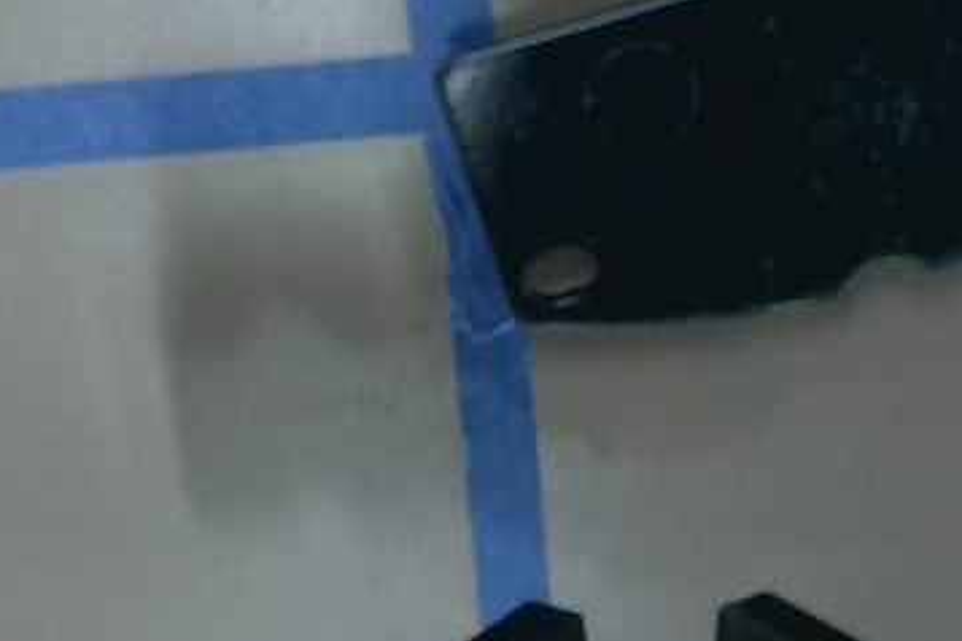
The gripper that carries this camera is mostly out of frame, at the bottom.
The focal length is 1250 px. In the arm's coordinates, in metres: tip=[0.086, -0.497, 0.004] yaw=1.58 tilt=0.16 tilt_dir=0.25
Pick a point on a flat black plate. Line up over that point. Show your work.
Flat black plate: pixel (860, 103)
Spot straight below the gripper: (640, 619)
Error right in the image ~ 0.025 m
Error up in the image ~ 0.067 m
Image right, in the arm's axes = (cos(yaw), sin(yaw)) = (cos(1.58), sin(1.58)) = (-0.009, 1.000)
Image up, in the arm's axes = (-sin(yaw), cos(yaw)) = (-1.000, -0.009)
Move = error right * image right + error up * image up = 0.025 * (-0.009, 1.000) + 0.067 * (-1.000, -0.009) = (-0.067, 0.024) m
New position = tip + move = (0.086, -0.497) + (-0.067, 0.024) = (0.019, -0.473) m
Distance to move = sqrt((-0.067)**2 + 0.024**2) = 0.071 m
Lined up before the move (within 0.02 m)? 0.071 >= 0.02, so no
